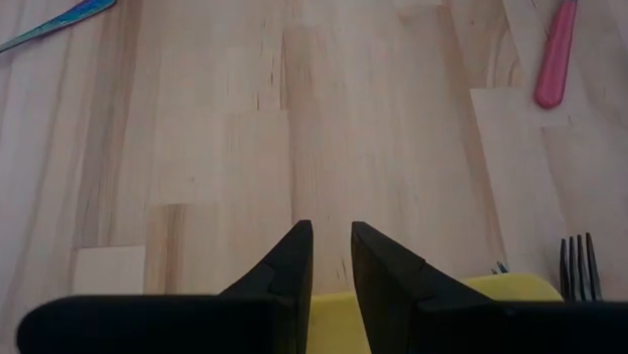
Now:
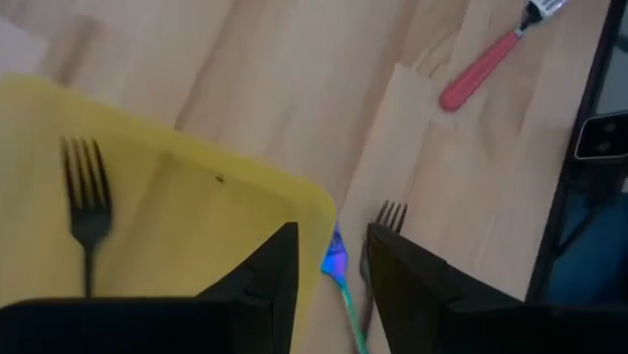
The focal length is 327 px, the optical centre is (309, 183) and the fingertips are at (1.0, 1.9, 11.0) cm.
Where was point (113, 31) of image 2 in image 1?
[197, 205]
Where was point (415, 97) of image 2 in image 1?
[509, 111]
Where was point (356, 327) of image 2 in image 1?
out of view
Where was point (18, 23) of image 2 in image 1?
[113, 243]
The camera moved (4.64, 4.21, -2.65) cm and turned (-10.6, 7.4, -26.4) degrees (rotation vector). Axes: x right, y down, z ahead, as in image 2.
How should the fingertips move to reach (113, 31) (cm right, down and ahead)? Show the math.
In image 1: (197, 205)
Lens distortion: small
With the camera's turn undone = (197, 205) rotated by (10.6, -7.4, 26.4) degrees = (162, 79)
Disparity in x = 162 - 113 = 49 px
Pixels from centre = 162 - 309 = -147 px
Depth = (focal length * move right - pixels from centre * move ahead) / disparity = (327 * 4.64 - (-147) * (-2.65)) / 49 = (1517.28 - 389.55) / 49 = 1127.73 / 49 = 23.0 cm
Right of the camera: about -14.0 cm
Down from the camera: about -10.9 cm
From the fingertips = (right, down, depth) - fingertips = (-14.0, -10.9, 23.0) - (1.0, 1.9, 11.0) = (-15.0, -12.8, 12.0) cm
Between the fingers? no
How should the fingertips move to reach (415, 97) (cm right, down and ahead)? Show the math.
In image 1: (509, 111)
Lens distortion: small
With the camera's turn undone = (509, 111) rotated by (10.6, -7.4, 26.4) degrees = (485, 140)
Disparity in x = 485 - 415 = 70 px
Pixels from centre = 485 - 309 = 176 px
Depth = (focal length * move right - pixels from centre * move ahead) / disparity = (327 * 4.64 - 176 * (-2.65)) / 70 = (1517.28 - (-466.4)) / 70 = 1983.68 / 70 = 28.3 cm
Right of the camera = (x - centre x) * depth / focal length = (415 - 309) * 28.3 / 327 = 9.2 cm
Down from the camera = (y - centre y) * depth / focal length = (97 - 183) * 28.3 / 327 = -7.4 cm
From the fingertips = (right, down, depth) - fingertips = (9.2, -7.4, 28.3) - (1.0, 1.9, 11.0) = (8.2, -9.3, 17.3) cm
Between the fingers? no
